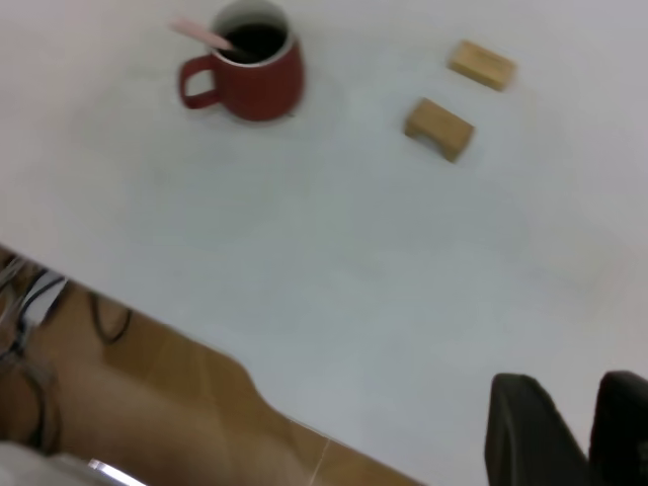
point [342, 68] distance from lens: 64.6 cm.
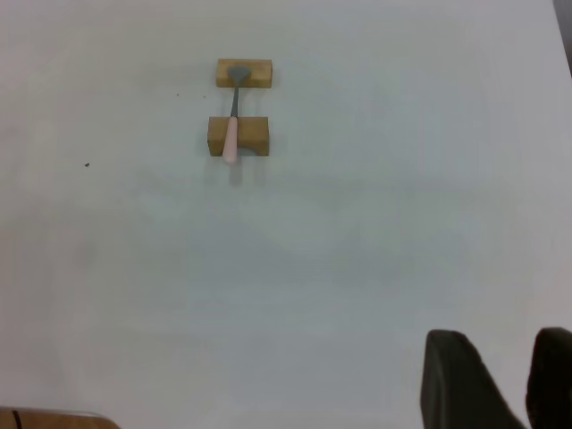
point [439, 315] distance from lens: 48.9 cm.
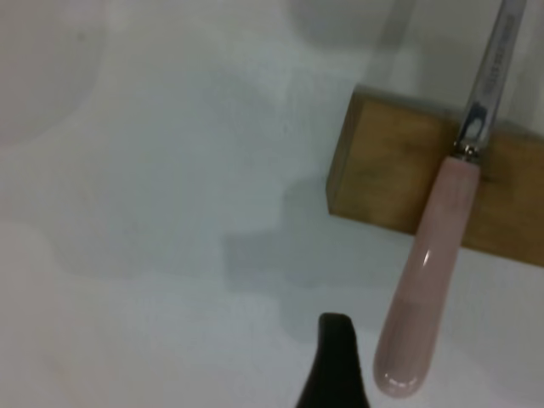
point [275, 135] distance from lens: 16.7 cm.
